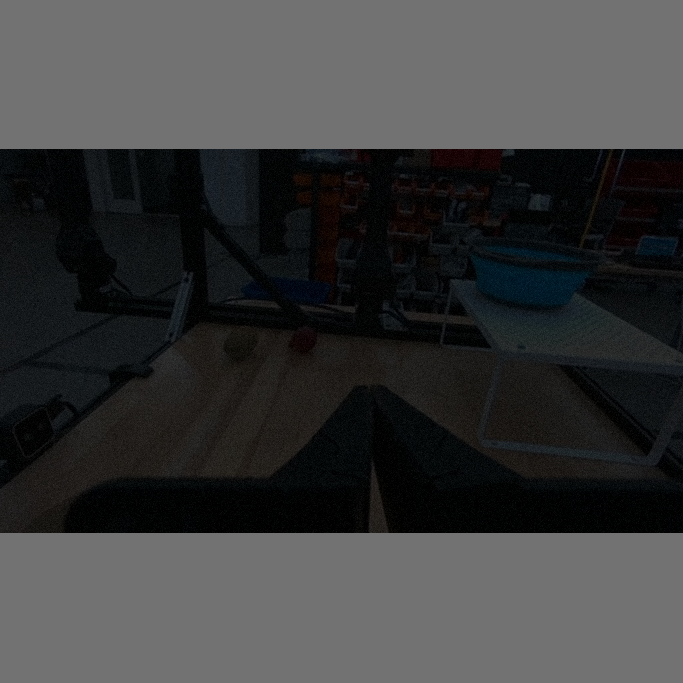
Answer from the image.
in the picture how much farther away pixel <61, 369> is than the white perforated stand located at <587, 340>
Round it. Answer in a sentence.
From the camera, pixel <61, 369> is more distant than the white perforated stand located at <587, 340> by 1.6 metres.
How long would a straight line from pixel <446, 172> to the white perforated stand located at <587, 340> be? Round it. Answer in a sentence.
Measured in 3D, the distance from pixel <446, 172> to the white perforated stand located at <587, 340> is 2.0 metres.
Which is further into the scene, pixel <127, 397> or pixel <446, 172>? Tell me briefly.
For pixel <127, 397> versus pixel <446, 172>, the deeper object is pixel <446, 172>.
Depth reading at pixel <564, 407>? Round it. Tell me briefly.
Pixel <564, 407> appears at a camera distance of 0.6 metres.
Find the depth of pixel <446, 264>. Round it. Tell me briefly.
Along the camera's viewing axis, pixel <446, 264> is 2.3 metres out.
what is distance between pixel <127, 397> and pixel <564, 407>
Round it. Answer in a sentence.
Pixel <564, 407> lies at a distance from pixel <127, 397> of about 0.6 metres.
